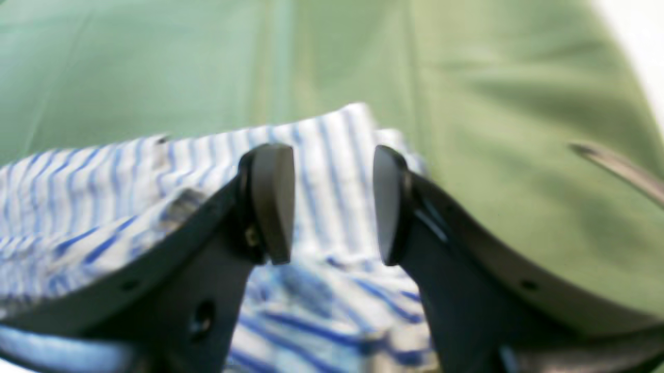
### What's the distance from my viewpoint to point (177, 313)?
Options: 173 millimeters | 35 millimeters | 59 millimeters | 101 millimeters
59 millimeters

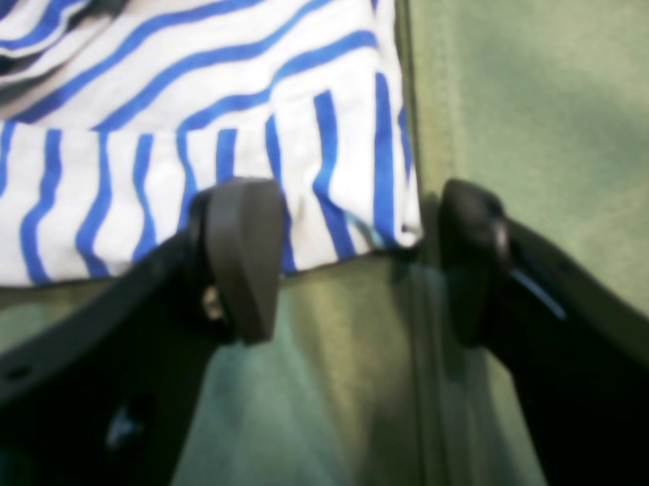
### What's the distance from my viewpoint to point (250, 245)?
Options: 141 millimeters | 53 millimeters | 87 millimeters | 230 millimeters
87 millimeters

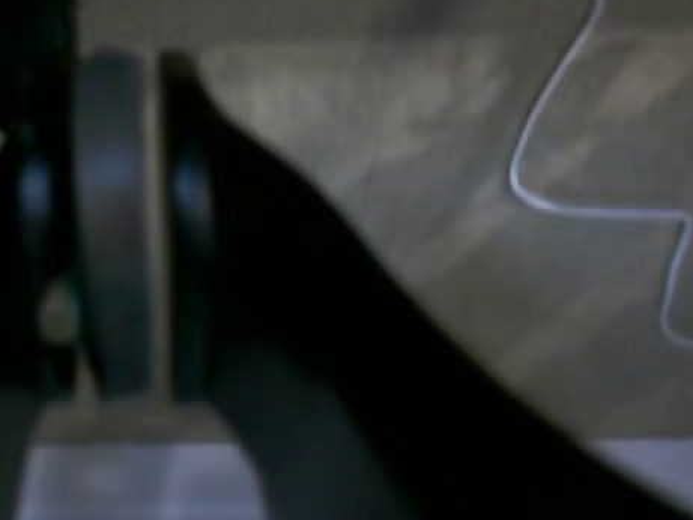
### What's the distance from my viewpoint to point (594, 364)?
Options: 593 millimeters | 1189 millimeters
1189 millimeters

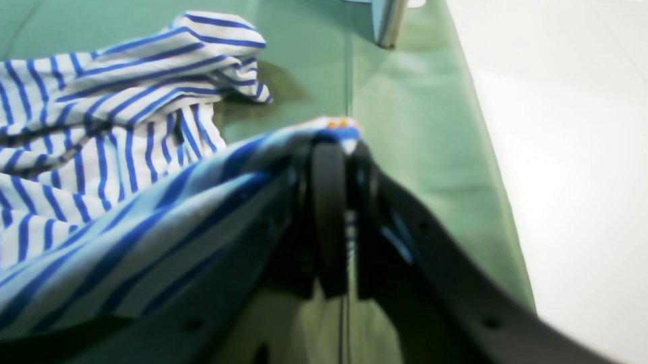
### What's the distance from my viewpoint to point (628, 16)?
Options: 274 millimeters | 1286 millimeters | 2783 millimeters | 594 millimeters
594 millimeters

